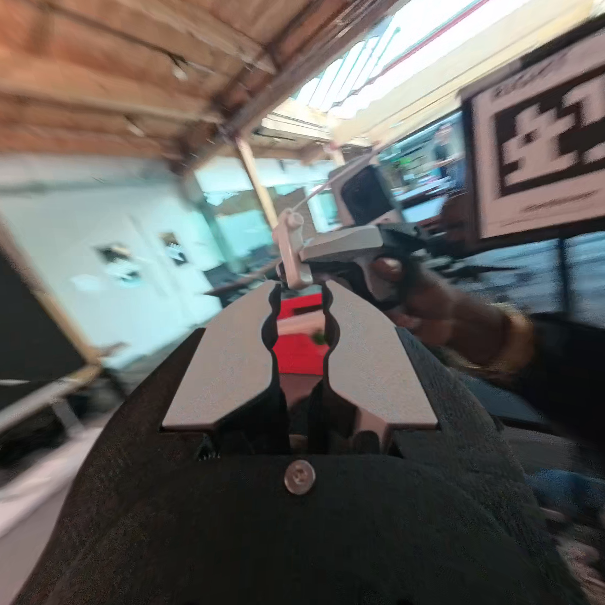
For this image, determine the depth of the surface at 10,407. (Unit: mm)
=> I'd say 477 mm.
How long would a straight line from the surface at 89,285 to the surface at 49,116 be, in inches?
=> Close to 89.9 in.
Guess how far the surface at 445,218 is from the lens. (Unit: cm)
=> The surface at 445,218 sits about 177.3 cm away.
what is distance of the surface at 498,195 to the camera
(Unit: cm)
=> The camera is 45.3 cm from the surface at 498,195.
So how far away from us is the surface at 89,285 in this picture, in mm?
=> The depth is 4105 mm.
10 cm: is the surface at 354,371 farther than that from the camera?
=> No
